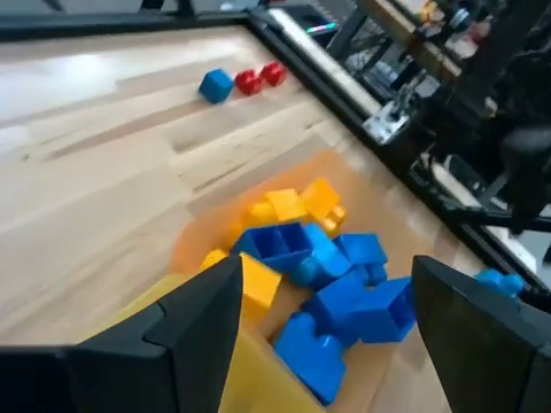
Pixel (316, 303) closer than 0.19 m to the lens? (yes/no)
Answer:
No.
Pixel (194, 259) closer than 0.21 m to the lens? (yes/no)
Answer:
No.
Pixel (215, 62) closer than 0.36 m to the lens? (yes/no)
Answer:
No.
